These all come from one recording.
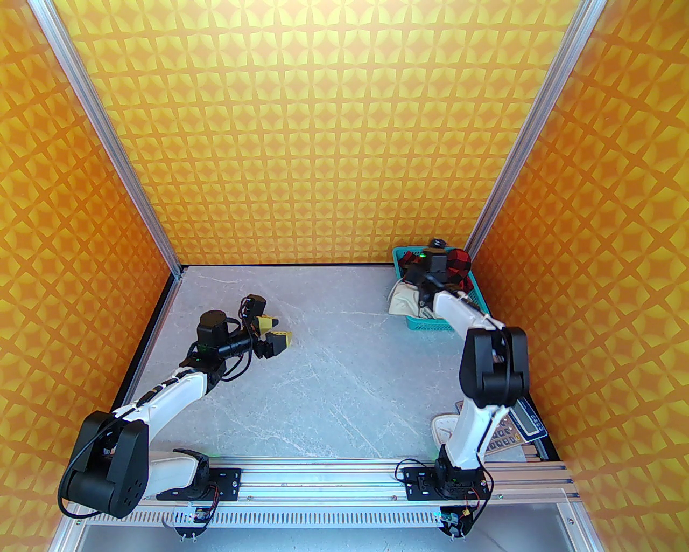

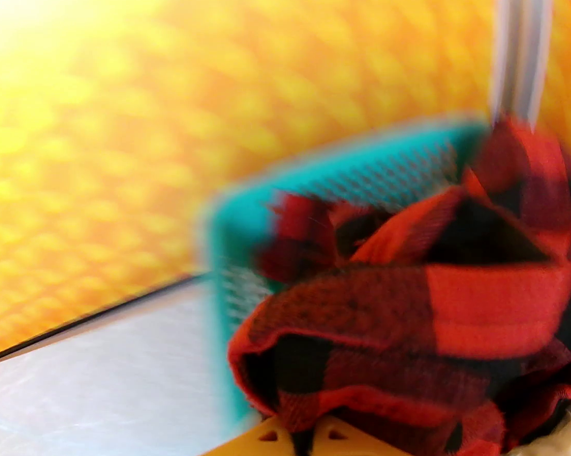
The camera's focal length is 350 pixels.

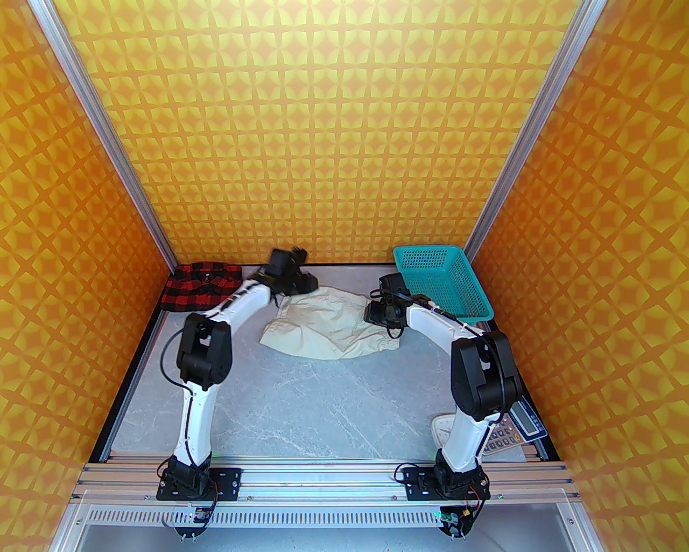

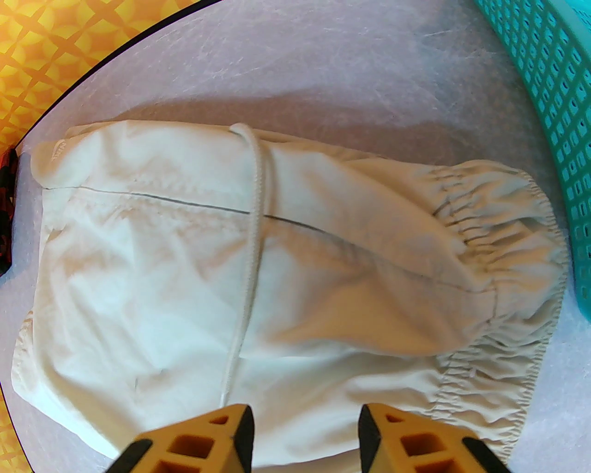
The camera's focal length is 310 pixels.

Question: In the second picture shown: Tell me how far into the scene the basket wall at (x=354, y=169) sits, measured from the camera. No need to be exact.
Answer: Roughly 257 millimeters

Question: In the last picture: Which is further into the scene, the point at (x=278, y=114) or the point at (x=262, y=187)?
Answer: The point at (x=278, y=114)

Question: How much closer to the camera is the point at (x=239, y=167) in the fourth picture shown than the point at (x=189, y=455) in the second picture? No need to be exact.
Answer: 78 millimeters

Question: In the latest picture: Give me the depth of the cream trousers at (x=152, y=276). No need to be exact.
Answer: Roughly 165 millimeters

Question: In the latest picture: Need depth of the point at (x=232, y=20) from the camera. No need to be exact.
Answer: Roughly 198 millimeters

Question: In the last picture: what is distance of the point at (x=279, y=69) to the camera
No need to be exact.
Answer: Roughly 180 millimeters

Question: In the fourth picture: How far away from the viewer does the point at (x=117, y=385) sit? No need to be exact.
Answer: Roughly 188 millimeters

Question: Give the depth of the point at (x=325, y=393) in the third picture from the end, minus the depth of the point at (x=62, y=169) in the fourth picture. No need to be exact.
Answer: -128 millimeters

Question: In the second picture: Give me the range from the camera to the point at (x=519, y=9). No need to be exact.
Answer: Roughly 194 millimeters

